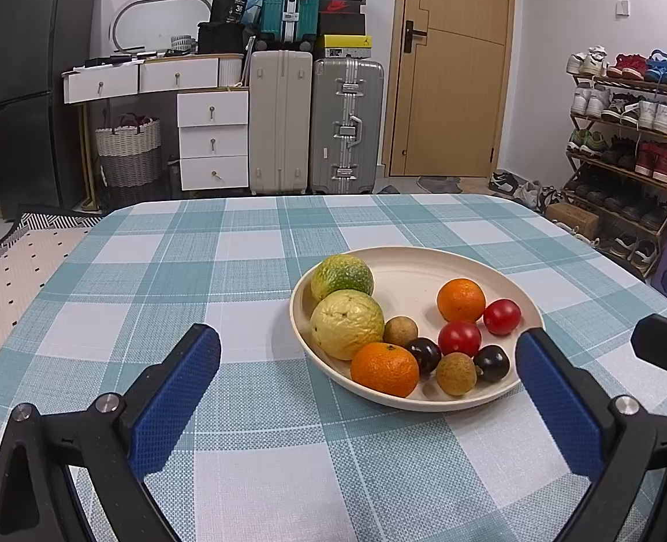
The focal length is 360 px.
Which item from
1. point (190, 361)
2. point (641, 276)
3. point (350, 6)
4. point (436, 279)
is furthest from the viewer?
point (350, 6)

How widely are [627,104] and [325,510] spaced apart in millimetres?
2112

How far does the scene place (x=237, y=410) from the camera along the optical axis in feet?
0.772

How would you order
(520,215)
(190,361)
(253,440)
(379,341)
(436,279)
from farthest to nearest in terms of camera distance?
(520,215) > (436,279) > (379,341) > (253,440) > (190,361)

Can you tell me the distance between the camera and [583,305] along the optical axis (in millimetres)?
349

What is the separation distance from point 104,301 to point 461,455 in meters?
0.356

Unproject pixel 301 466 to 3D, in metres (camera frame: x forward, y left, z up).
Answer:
(0.199, 0.023, -0.124)

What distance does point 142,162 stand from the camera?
172.9cm

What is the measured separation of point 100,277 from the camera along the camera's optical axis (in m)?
0.359

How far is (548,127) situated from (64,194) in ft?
11.438

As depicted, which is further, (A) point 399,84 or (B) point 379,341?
(A) point 399,84

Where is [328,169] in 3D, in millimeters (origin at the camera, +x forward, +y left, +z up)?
(1929, 30, 567)

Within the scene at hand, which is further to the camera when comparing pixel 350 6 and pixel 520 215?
pixel 350 6

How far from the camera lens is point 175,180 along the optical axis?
6.327 feet

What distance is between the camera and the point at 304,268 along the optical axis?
1.358 ft

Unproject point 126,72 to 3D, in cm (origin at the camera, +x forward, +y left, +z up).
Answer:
(143.2, 114.0, 99.2)

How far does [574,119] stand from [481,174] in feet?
3.561

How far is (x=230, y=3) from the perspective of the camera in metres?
1.436

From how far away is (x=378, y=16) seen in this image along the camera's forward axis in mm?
1943

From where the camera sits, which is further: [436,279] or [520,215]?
[520,215]

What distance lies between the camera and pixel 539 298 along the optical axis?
1.194 ft

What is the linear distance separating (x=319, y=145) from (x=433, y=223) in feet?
4.793

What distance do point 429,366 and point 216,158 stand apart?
1854 mm
